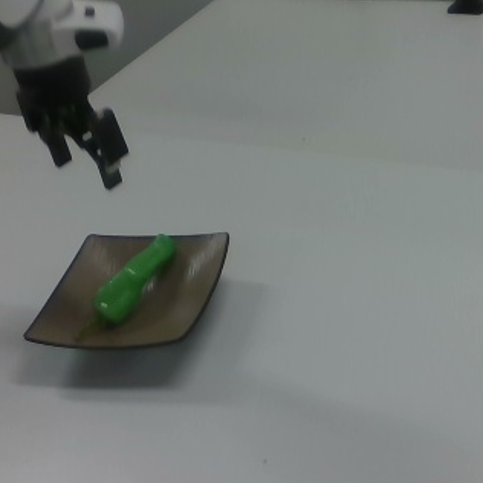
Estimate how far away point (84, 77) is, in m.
0.991
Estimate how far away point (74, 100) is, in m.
0.985
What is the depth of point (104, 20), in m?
0.942
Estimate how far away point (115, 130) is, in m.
0.997
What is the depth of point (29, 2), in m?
0.859
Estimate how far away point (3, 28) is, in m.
0.834
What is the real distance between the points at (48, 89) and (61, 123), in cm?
5.1
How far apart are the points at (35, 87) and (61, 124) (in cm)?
5.6
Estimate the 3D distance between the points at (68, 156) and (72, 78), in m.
0.157
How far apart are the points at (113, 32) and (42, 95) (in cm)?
10.5
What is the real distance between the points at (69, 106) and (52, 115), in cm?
4.1
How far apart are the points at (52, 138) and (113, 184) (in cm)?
10.5
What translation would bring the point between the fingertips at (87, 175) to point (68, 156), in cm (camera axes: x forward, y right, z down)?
2.5, -2.9, -2.2
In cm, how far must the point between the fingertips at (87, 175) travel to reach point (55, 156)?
4.7
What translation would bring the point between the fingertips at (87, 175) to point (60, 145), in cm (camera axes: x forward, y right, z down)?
1.1, -3.5, -3.4
